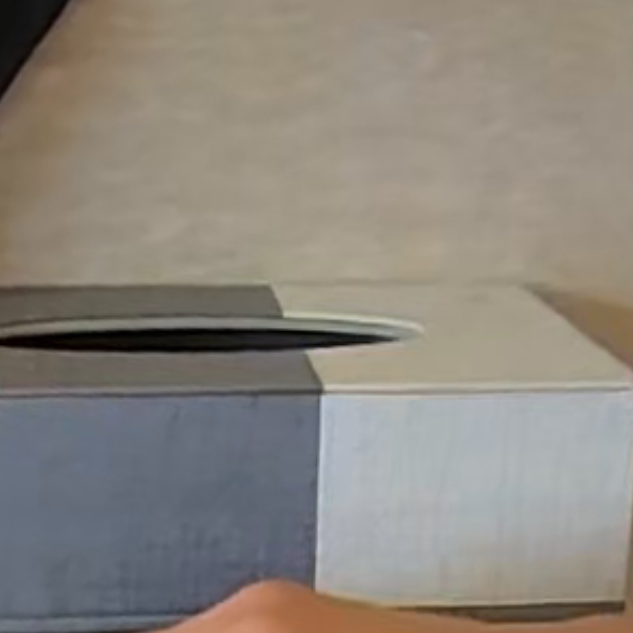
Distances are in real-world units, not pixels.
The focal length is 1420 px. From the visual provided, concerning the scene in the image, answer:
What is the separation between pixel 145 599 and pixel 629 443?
0.140 m

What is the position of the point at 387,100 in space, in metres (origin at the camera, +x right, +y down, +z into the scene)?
(0.024, -0.072, 0.481)

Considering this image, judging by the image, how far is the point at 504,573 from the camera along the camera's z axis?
0.400 m

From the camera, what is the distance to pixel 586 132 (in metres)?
0.490

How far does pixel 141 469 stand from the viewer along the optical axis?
14.76 inches

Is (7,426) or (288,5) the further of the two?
(288,5)

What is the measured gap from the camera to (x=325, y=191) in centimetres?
48.5

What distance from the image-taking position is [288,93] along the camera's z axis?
1.556 feet

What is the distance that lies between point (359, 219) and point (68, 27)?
11.7cm

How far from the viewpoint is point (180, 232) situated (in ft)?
1.574

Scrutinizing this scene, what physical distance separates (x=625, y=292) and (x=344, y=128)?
0.382 feet

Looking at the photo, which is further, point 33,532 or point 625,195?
point 625,195

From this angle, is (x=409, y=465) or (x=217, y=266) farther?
(x=217, y=266)

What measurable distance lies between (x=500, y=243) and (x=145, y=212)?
4.82 inches

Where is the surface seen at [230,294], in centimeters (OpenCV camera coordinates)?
(-3.0, -0.7, 48.7)

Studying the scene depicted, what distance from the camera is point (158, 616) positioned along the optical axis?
1.266 ft

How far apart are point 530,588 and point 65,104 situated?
21.3 centimetres

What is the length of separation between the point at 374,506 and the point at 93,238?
14.8cm

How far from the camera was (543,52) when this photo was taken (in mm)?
481

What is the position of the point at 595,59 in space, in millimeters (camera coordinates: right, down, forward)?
(92, -85, 484)

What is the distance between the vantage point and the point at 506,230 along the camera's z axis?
19.49 inches
